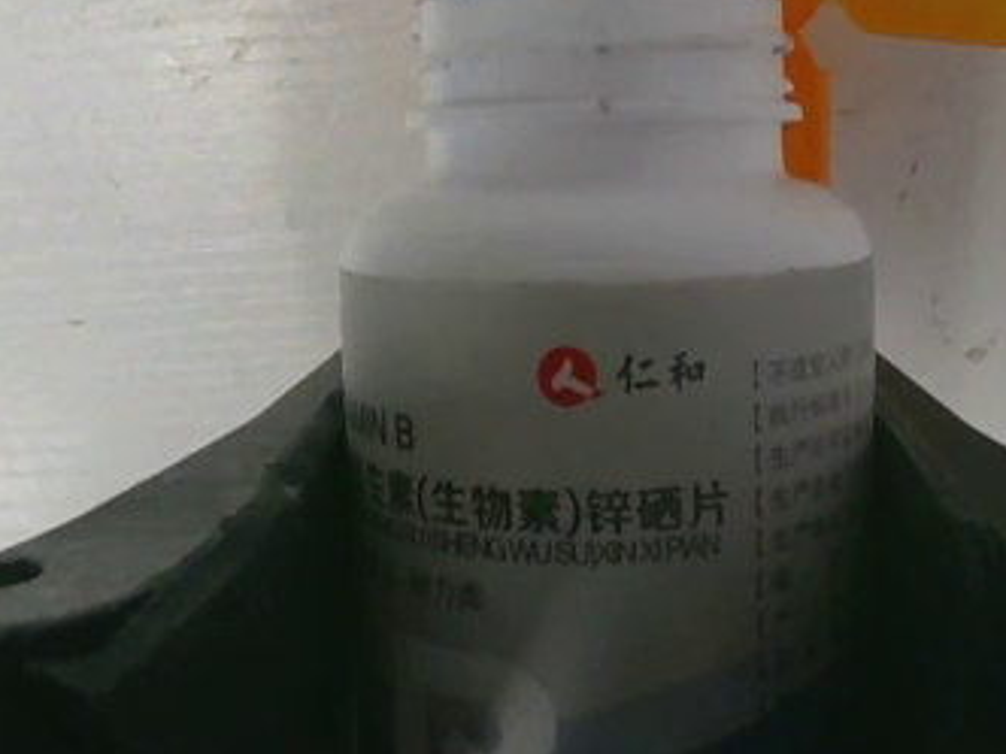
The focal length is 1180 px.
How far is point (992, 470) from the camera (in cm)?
9.6
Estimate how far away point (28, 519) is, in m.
0.20
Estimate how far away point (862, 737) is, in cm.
10.7
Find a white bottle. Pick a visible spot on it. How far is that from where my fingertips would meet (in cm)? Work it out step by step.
Where the fingertips would meet: pixel (617, 351), depth ≈ 14.9 cm
White bottle: pixel (607, 325), depth ≈ 9.2 cm
Ahead = object depth - fingertip depth = 9.2 - 14.9 = -5.7 cm
Right of the fingertips ≈ 0.0 cm
Down from the fingertips ≈ -0.9 cm
Total distance = √(ahead² + right² + down²) = √((-5.7)² + 0.0² + (-0.9)²) = 5.8 cm
